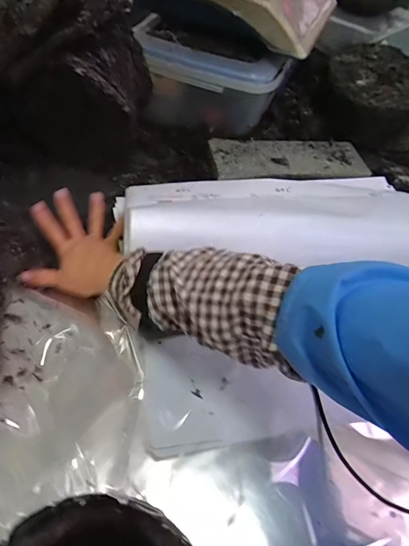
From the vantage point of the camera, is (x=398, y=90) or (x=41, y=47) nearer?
(x=41, y=47)

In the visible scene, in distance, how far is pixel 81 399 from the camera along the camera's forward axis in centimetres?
43.0

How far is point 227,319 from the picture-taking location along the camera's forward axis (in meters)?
0.338

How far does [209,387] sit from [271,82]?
20.80 inches

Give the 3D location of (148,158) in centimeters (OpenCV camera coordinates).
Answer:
(-10.8, -21.5, 70.2)

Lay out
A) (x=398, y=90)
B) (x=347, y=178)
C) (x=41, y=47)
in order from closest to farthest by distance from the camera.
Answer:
(x=41, y=47) < (x=347, y=178) < (x=398, y=90)

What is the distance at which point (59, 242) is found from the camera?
51.0cm

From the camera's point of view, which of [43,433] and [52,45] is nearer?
[43,433]

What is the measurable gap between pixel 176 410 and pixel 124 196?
1.182 ft

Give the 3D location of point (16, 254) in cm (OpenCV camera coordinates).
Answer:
(-27.1, -2.6, 52.2)

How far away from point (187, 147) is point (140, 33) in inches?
8.60

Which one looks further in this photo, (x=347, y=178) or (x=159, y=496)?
(x=347, y=178)

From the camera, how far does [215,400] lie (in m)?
0.440

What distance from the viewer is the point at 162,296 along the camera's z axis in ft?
1.254

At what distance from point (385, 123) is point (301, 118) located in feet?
0.531

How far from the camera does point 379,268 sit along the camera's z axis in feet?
0.950

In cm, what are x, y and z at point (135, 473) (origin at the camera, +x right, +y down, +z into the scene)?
(-7.7, 21.9, 41.4)

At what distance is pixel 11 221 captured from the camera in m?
0.567

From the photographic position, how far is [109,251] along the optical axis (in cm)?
49.6

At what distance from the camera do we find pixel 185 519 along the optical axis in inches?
15.62

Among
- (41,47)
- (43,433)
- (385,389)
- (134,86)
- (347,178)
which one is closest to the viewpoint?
(385,389)

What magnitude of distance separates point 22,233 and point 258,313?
40.7 cm

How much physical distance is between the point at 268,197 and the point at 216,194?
8.6 centimetres
